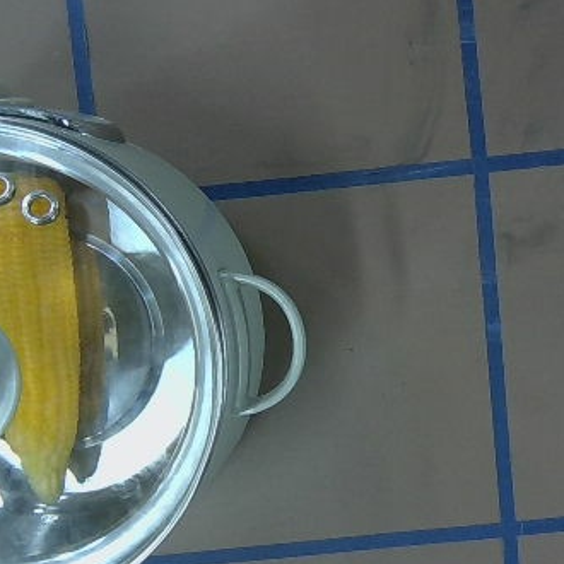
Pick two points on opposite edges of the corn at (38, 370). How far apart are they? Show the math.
True size ≈ 17.0 cm
Endpoints: (13, 177), (55, 499)
Size in pixels = sqrt((55 - 13)^2 + (499 - 177)^2) = 325 px
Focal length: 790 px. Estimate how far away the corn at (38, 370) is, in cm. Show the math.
Depth = focal length * true size / size in pixels = 790 * 17.0 / 325 = 41.3 cm
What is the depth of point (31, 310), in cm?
41.3
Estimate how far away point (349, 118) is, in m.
0.497
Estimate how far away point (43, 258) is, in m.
0.414
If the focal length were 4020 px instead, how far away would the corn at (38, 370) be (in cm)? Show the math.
Depth = focal length * true size / size in pixels = 4020 * 17.0 / 325 = 210.3 cm
